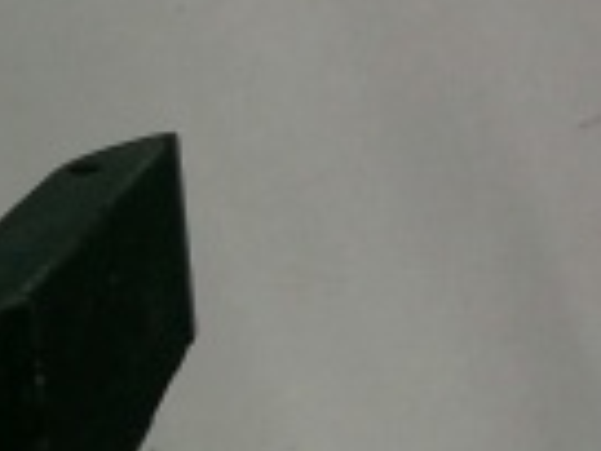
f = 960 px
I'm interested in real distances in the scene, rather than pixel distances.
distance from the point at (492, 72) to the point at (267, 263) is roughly 72 millimetres
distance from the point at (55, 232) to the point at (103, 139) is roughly 163 millimetres
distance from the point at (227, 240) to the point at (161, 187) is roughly 144 millimetres
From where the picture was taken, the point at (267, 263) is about 240 millimetres away.
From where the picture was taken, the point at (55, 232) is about 82 millimetres away.
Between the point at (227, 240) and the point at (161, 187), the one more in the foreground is the point at (161, 187).
